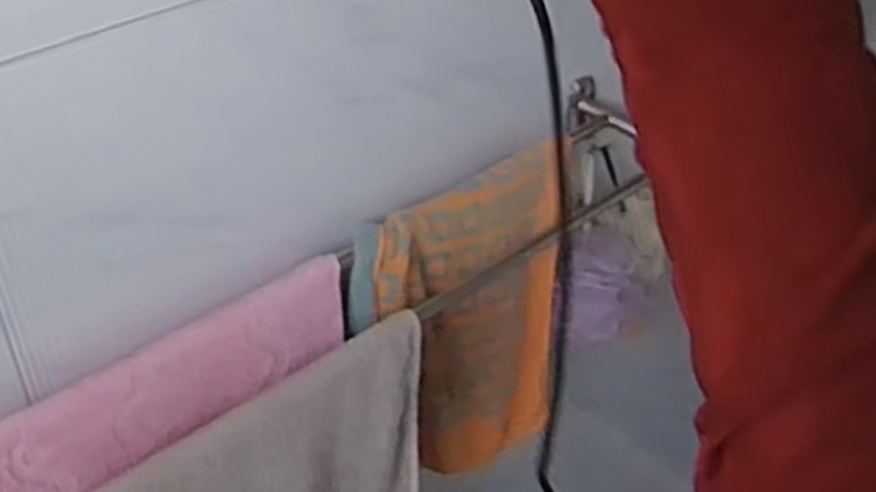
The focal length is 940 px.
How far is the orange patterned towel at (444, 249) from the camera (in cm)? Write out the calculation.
Endpoints: (468, 180), (468, 471)
Actual size ≈ 30.5 cm
Apparent size = 471 − 180 = 291 px
Depth = focal length × actual size / apparent size = 940 × 30.5 / 291 = 98.5 cm
